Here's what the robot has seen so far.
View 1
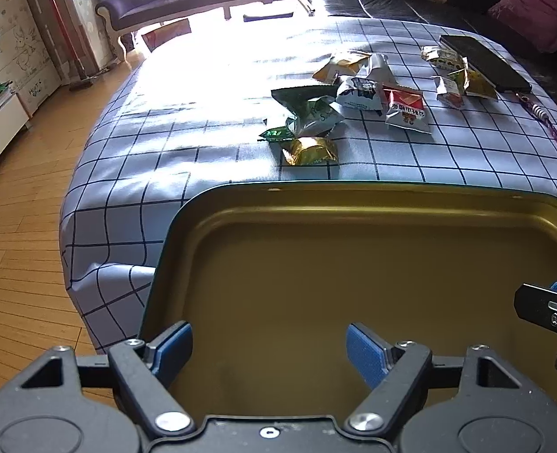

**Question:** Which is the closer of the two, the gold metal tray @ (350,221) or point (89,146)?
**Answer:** The gold metal tray @ (350,221)

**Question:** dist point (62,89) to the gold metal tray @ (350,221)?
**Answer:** About 2912 mm

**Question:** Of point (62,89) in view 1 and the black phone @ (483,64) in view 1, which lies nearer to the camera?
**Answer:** The black phone @ (483,64) in view 1

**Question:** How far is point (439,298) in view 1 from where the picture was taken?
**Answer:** About 188 mm

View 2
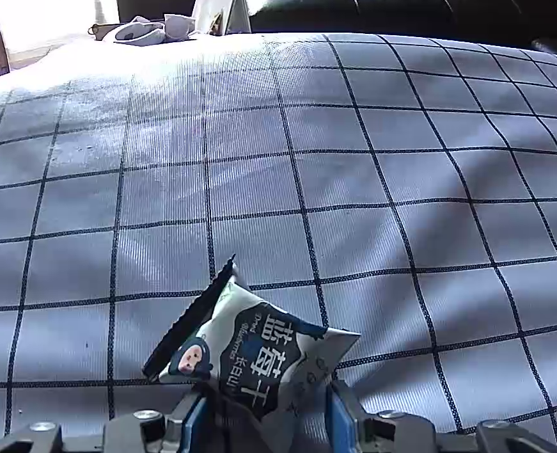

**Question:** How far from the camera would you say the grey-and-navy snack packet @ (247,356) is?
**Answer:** About 133 mm

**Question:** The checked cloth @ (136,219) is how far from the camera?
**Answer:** About 204 mm

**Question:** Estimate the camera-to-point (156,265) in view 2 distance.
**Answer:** About 189 mm

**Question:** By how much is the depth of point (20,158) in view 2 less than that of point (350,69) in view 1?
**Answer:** 132 mm

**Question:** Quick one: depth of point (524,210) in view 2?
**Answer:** About 217 mm

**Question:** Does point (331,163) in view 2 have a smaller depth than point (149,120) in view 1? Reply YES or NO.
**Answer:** YES

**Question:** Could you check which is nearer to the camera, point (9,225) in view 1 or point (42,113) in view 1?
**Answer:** Point (9,225) in view 1

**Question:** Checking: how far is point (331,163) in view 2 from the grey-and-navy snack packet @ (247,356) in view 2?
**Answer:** About 121 mm

